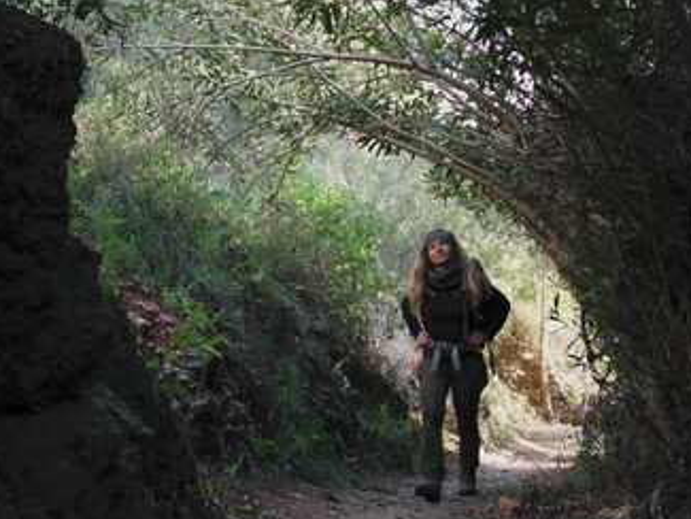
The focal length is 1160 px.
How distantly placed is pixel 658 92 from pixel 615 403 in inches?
106

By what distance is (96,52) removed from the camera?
9425 mm

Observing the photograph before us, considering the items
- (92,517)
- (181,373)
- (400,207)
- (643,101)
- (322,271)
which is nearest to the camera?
(92,517)

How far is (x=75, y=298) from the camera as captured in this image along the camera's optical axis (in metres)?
3.18

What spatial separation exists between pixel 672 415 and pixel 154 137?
24.0 ft

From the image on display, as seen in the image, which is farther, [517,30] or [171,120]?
[171,120]

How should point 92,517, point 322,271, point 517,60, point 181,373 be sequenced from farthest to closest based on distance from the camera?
point 322,271 > point 181,373 > point 517,60 > point 92,517

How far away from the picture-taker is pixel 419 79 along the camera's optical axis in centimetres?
782

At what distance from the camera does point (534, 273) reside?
62.5 feet

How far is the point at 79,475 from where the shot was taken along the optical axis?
2.95 m

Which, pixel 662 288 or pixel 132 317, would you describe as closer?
pixel 662 288

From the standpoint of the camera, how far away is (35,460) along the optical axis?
2835 millimetres

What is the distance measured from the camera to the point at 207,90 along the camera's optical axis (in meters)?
8.97

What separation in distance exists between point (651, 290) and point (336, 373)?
6.70m

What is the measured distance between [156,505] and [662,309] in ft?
6.37

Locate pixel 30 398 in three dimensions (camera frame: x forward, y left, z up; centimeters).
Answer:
(293, 80, -35)

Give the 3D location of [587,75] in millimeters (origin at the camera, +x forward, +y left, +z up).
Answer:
(3878, -807, 613)

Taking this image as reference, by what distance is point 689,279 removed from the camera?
403 cm

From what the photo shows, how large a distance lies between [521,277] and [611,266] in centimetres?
1540

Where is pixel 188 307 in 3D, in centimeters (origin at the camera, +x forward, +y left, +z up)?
(849, 115, -35)

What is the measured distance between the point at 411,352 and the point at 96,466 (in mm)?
12781

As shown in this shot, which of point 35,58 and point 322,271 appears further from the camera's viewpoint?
point 322,271

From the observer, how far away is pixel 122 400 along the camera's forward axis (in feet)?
12.8
